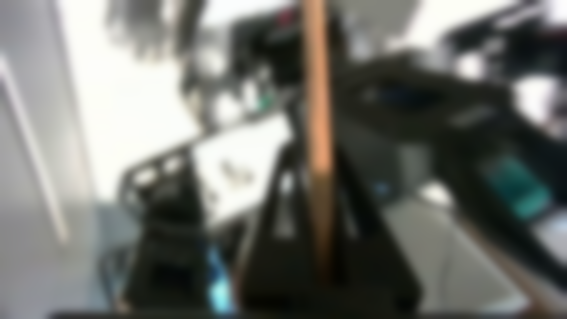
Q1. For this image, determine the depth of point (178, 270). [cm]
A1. 33.1 cm.

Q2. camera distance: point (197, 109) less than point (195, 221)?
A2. Nope.

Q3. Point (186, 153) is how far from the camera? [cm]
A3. 44.7 cm.

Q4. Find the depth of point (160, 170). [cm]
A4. 44.7 cm.

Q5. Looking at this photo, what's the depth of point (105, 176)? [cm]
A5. 101.6 cm.

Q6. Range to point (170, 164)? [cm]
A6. 44.7 cm.

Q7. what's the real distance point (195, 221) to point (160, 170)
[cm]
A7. 11.3 cm.

